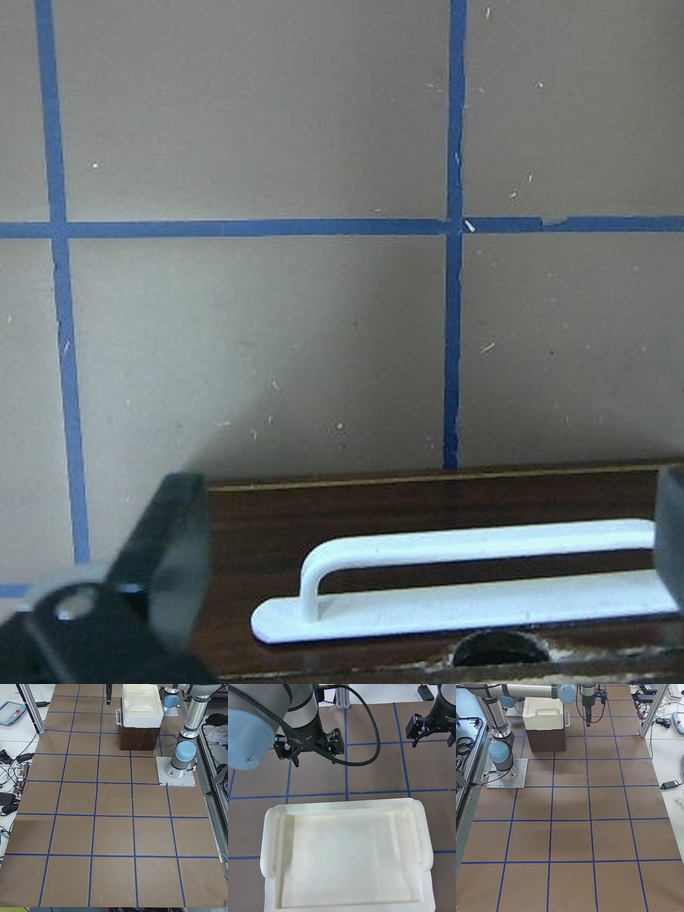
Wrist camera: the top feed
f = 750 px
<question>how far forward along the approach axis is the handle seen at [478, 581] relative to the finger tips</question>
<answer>About 18.4 cm along the axis.</answer>
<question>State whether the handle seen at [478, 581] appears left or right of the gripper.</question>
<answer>Going by the photo, right.</answer>
